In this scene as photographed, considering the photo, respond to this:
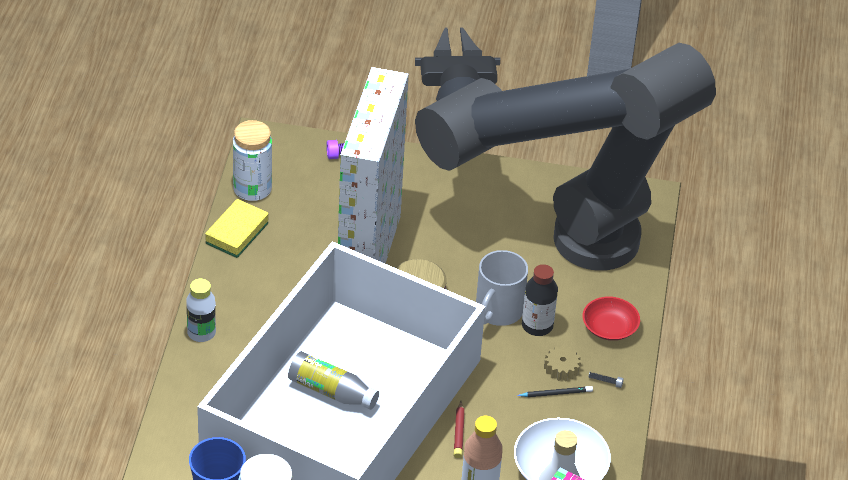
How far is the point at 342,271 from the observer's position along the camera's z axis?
3.695 metres

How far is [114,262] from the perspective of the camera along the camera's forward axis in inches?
200.48

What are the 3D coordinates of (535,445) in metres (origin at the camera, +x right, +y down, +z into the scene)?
(0.162, 0.299, 3.553)

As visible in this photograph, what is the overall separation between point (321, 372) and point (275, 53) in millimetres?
2093

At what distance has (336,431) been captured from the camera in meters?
3.569

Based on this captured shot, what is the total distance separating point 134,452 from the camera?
3.527 metres

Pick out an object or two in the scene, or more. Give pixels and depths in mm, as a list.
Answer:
- bottle [483, 452]: 3387 mm
- mug [502, 287]: 3675 mm

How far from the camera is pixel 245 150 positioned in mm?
3821

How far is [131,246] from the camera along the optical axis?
5.127 meters

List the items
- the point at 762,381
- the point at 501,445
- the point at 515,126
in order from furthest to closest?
the point at 762,381, the point at 515,126, the point at 501,445

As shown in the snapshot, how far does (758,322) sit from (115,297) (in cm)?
132.8

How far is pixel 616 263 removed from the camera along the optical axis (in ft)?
12.530

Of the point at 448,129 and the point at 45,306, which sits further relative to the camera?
the point at 45,306

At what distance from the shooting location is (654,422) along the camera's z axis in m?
4.854

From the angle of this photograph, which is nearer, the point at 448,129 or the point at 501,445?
the point at 501,445

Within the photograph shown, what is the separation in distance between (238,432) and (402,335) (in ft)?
1.254

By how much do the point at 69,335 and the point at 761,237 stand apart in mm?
1482

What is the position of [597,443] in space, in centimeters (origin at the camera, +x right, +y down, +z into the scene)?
(25.1, 29.5, 354.2)
